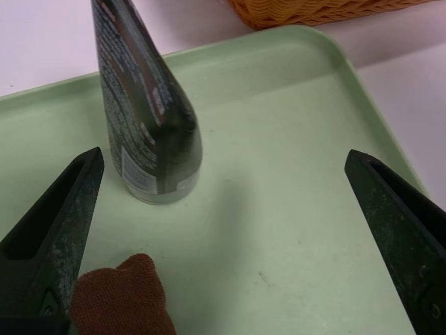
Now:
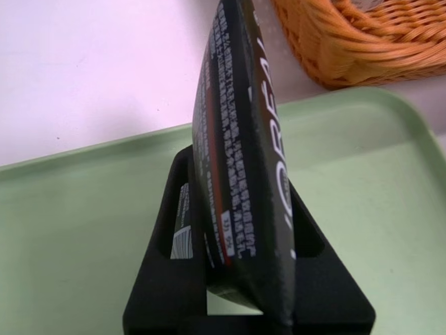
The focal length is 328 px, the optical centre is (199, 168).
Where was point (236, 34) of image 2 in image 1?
moved
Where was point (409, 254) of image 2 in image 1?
[329, 166]
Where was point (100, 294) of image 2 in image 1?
hidden
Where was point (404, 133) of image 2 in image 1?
[327, 66]
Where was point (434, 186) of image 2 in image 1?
[351, 109]
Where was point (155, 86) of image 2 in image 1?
hidden
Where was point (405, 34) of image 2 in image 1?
out of view
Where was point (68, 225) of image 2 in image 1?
[22, 158]
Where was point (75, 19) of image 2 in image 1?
out of view
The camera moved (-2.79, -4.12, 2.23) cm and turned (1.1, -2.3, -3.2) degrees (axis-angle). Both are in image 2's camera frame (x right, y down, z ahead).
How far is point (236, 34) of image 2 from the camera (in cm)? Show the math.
Same point in image 1: it moved, so can't triangulate
Depth by eye ≈ 7.6 cm
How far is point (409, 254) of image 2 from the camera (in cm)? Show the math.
Same point in image 1: (329, 166)
Lens distortion: small
With the camera's turn undone = (329, 166) rotated by (-1.1, 2.3, 3.2) degrees = (344, 180)
Parallax in y = 180 − 254 = -74 px
Pixels from centre = 180 − 168 = 12 px
Depth = (focal length × move down − pixels from centre × move ahead) ÷ parallax = (328 × (-4.12) − 12 × 2.23) ÷ (-74) = (-1351.36 − 26.76) ÷ (-74) = -1378.12 ÷ (-74) = 18.6 cm
